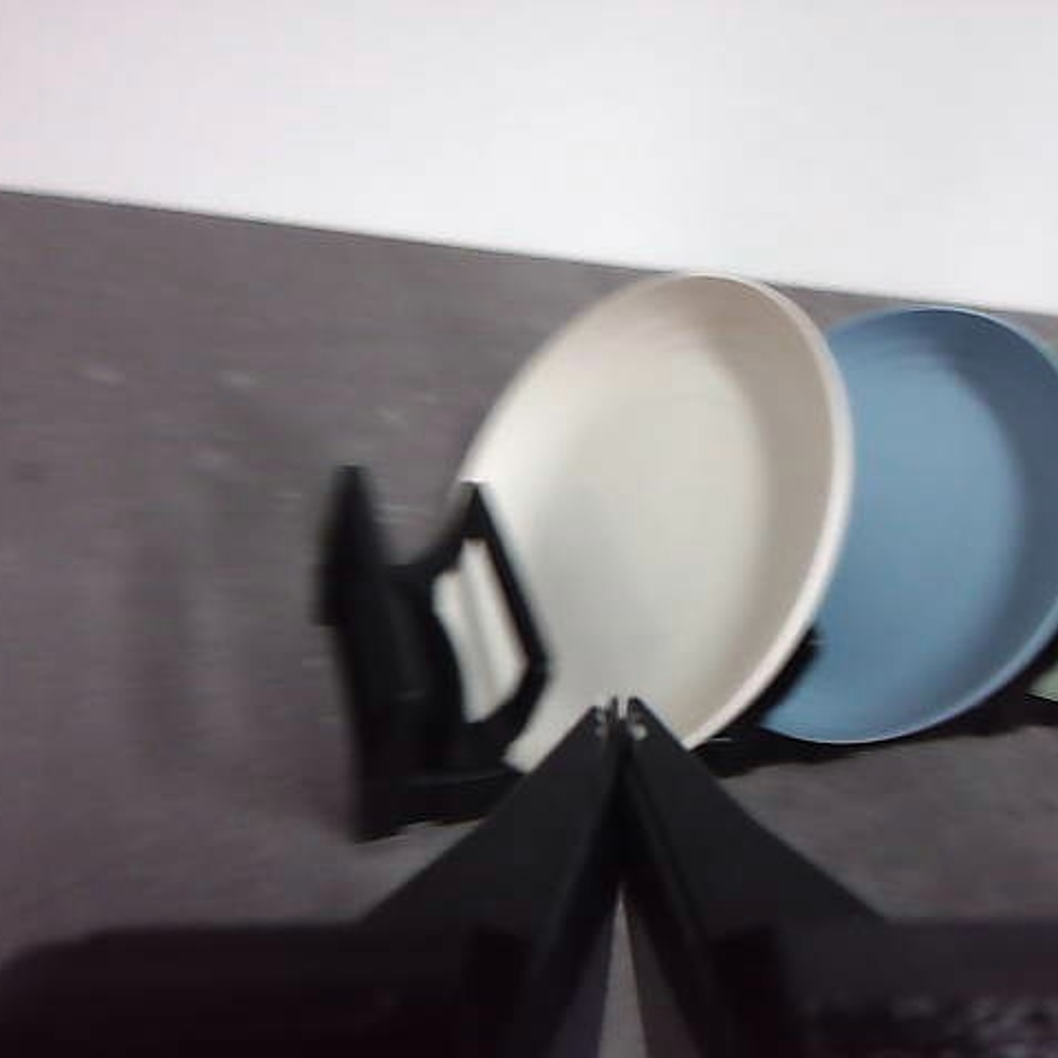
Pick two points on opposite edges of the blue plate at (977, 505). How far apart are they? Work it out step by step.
Real size ≈ 18.1 cm
Opposite edges: (914, 730), (983, 315)
Apparent size = √((983 - 914)² + (730 - 315)²) = 421 px
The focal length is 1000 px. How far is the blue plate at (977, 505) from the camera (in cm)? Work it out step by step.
Depth = focal length · real size / apparent size = 1000 · 18.1 / 421 = 43.0 cm
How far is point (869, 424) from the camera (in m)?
0.475
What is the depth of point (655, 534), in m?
0.404
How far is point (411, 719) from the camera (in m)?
0.327
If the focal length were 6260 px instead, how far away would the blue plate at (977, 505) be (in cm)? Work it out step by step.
Depth = focal length · real size / apparent size = 6260 · 18.1 / 421 = 269.1 cm
